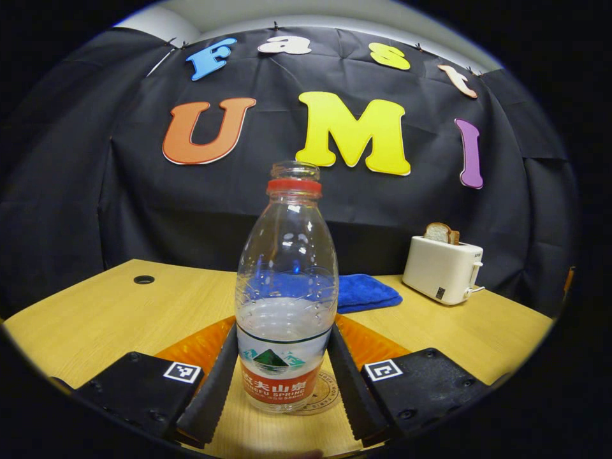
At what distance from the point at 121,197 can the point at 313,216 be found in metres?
0.718

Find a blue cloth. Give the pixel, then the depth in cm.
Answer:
(367, 292), 39.9 cm

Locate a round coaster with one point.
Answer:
(322, 396)

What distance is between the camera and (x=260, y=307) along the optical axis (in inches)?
3.50

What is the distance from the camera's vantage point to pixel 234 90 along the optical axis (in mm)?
506

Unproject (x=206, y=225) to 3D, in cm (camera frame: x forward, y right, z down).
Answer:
(49.4, -26.4, -1.3)

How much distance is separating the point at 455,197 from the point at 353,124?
1.375 feet

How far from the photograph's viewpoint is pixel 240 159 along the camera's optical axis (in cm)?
50.1

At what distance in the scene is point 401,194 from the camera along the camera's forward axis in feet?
1.727

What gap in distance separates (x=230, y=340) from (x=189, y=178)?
0.527 m

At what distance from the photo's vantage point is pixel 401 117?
508mm

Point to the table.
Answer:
(89, 318)

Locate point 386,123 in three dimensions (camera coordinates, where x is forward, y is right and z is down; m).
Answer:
(0.508, 0.257, -0.367)

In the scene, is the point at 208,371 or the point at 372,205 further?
the point at 372,205

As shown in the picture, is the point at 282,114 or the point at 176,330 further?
the point at 282,114

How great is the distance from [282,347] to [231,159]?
0.538 m

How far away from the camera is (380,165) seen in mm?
518

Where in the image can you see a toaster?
(444, 269)

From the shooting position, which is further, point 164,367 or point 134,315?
point 134,315

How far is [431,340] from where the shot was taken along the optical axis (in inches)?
9.49

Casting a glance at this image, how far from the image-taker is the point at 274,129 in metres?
0.512
